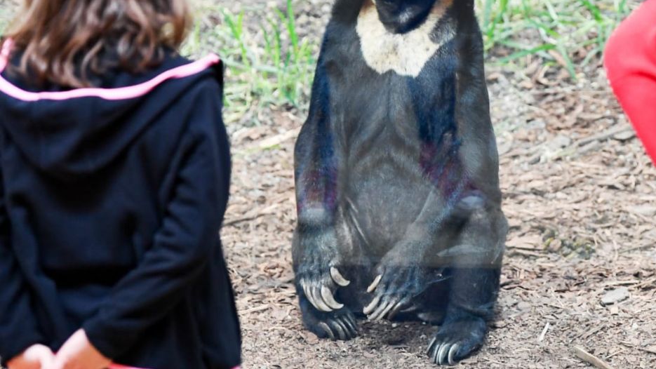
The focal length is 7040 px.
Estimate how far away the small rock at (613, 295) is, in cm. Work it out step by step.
Edges: (600, 301), (628, 291)
Actual size ≈ 5.9 cm
Size in pixels = sqrt((628 - 600)^2 + (301 - 291)^2) = 30 px
Distance from the camera = focal length * actual size / size in pixels = 7040 * 5.9 / 30 = 1384.5 cm
